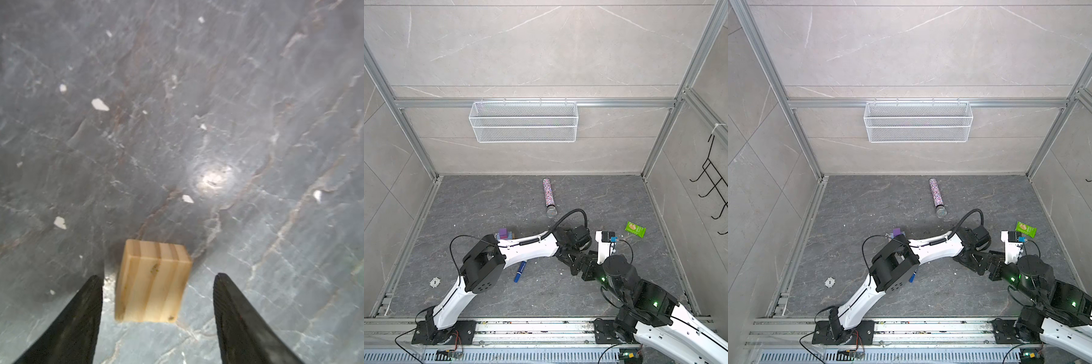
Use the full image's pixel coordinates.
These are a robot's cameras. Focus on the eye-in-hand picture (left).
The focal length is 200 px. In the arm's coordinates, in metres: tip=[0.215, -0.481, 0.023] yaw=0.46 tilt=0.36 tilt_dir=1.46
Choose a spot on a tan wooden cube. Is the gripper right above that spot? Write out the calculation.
Tan wooden cube: pixel (153, 280)
Going straight down, the gripper lands at: (156, 290)
Offset right in the image ≈ -0.002 m
Offset up in the image ≈ 0.008 m
Image right, in the arm's axes = (cos(yaw), sin(yaw)) = (cos(0.46), sin(0.46)) = (0.896, 0.444)
Image up, in the arm's axes = (-sin(yaw), cos(yaw)) = (-0.444, 0.896)
Move = offset right × image right + offset up × image up = -0.002 × (0.896, 0.444) + 0.008 × (-0.444, 0.896) = (-0.005, 0.006) m
Target = tip + move = (0.215, -0.481) + (-0.005, 0.006) = (0.210, -0.475) m
Distance to move = √((-0.005)² + 0.006²) = 0.008 m
Lined up (within 0.02 m)? 0.008 < 0.02, so yes
